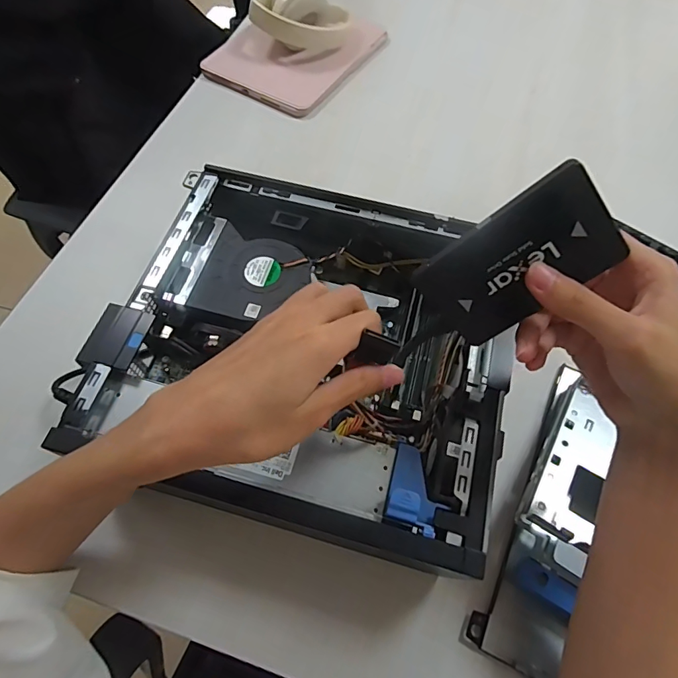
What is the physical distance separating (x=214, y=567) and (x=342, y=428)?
17.7cm

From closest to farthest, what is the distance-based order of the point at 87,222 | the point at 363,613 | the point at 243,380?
the point at 243,380 → the point at 363,613 → the point at 87,222

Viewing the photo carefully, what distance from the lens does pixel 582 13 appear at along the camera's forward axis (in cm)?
79.6

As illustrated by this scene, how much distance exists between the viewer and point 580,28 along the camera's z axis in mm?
770

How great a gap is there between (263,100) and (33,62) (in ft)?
1.018

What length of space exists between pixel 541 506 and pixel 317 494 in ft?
0.567

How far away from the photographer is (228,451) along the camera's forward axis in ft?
0.745

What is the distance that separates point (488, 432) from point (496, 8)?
0.793 meters

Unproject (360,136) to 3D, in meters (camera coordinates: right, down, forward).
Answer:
(0.030, -0.282, 0.626)

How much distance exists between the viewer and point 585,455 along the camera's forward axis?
0.368 meters

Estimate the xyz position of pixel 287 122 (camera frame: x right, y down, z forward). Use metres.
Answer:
(-0.072, -0.306, 0.634)

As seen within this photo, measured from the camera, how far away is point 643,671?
253 millimetres

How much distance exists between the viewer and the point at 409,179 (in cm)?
59.3

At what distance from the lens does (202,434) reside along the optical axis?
0.223 m

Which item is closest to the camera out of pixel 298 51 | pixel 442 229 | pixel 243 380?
pixel 243 380

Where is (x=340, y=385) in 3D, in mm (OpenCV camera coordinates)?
(1, 27, 260)

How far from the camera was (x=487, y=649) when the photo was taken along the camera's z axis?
33.8 cm

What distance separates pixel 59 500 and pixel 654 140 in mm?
786

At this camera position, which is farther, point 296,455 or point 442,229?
point 442,229

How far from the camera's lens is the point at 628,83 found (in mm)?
705

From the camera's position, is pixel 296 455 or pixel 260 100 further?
pixel 260 100

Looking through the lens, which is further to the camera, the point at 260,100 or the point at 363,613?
the point at 260,100

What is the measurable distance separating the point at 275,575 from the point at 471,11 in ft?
2.924
